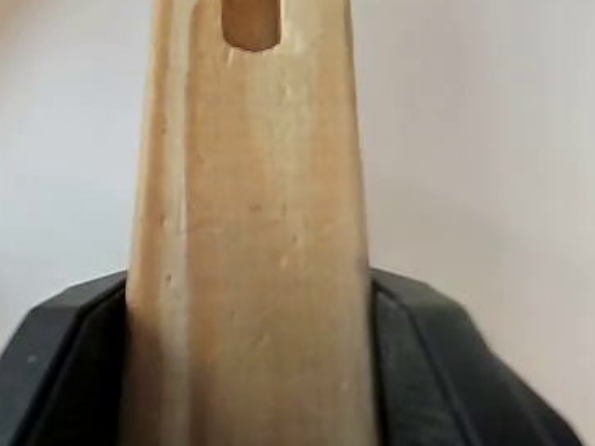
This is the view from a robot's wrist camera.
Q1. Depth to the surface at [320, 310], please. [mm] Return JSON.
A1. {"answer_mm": 77}

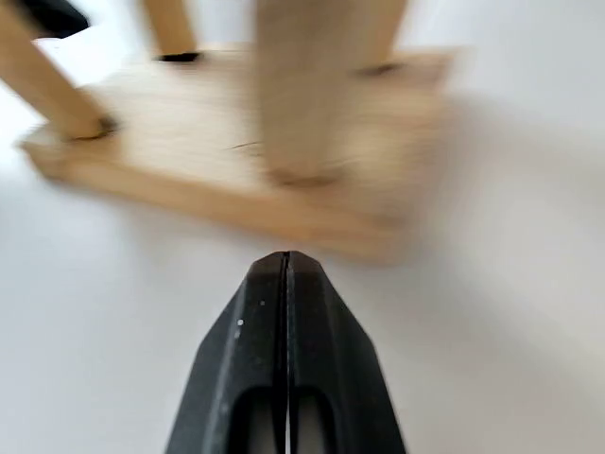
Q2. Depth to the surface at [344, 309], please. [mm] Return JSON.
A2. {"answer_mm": 70}

